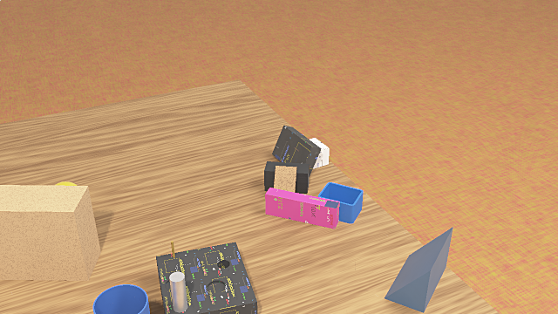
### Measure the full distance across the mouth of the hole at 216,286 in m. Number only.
0.028

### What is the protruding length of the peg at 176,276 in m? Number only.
0.058

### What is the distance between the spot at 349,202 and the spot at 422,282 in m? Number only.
0.301

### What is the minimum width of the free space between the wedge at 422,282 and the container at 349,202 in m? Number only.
0.128

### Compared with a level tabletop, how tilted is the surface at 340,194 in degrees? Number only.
90

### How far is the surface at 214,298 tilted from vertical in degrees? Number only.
90

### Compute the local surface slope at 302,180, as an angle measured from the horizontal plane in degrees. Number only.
90

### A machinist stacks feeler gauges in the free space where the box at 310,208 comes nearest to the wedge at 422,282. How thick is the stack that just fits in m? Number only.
0.144

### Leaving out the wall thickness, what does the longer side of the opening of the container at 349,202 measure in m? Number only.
0.066

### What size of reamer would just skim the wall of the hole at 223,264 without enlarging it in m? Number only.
0.020

